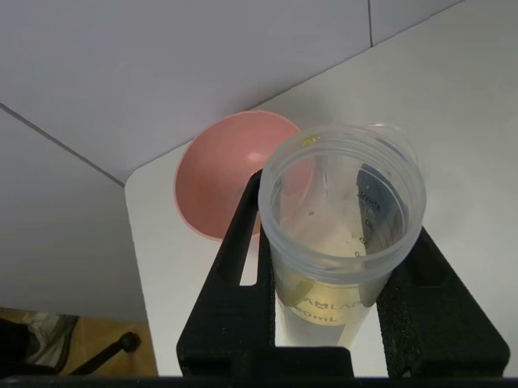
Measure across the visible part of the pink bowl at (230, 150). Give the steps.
Actual span ≈ 14.3 cm
Edge pixels: (185, 221), (264, 111)
Apparent span = √((264 - 185)² + (221 - 111)²) = 135 px
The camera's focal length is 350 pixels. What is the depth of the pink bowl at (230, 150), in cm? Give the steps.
Depth = focal length · actual span / apparent span = 350 · 14.3 / 135 = 37.1 cm
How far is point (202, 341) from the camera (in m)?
0.066
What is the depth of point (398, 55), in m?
0.456
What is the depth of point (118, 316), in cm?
91.2
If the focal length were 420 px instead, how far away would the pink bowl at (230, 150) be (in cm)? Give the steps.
Depth = focal length · actual span / apparent span = 420 · 14.3 / 135 = 44.5 cm
